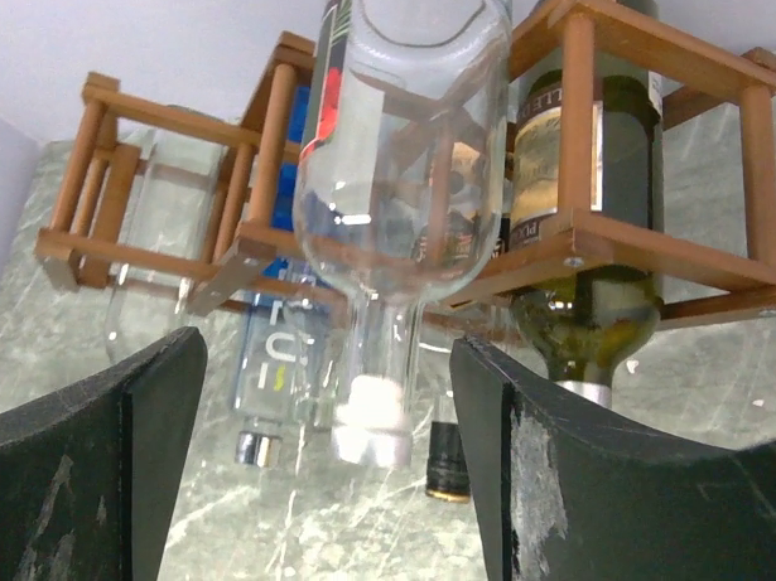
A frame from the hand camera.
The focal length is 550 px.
(1) Is the straight-line distance between the gripper's fingertips and the wine bottle near 586,315 at most 10 cm?
Options: No | Yes
Solution: No
(2) Judging by the picture, is the label near 538,139 right of the gripper or left of it?
Options: left | right
Solution: right
(3) To head to the label near 538,139, should the wine bottle near 586,315 move down or up in the image?
Options: down | up
Solution: up
(4) Quick check: if the gripper pushes 7.6 cm straight ahead, do the fingertips go beyond the label near 538,139?
Options: Yes | No
Solution: No
